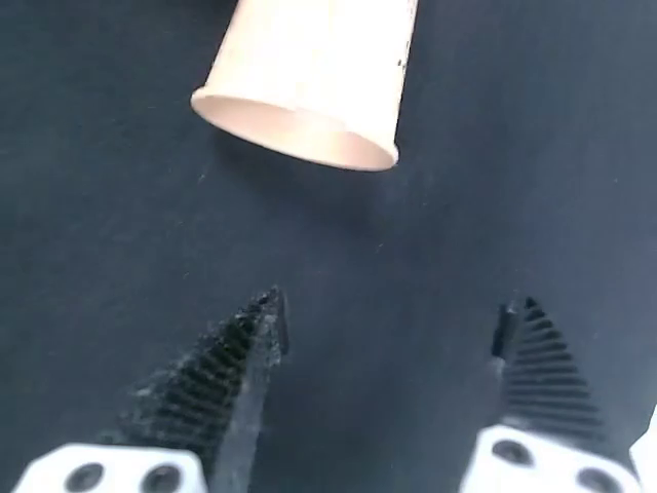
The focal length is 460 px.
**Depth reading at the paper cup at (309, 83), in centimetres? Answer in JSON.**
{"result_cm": 14.1}

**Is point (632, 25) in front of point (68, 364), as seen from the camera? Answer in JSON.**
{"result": false}

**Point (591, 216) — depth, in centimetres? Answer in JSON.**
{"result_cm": 28.5}

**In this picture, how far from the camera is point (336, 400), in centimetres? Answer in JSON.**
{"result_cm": 24.5}

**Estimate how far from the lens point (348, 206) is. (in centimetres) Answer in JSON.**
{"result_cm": 22.9}

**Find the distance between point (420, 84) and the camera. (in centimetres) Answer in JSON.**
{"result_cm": 22.9}

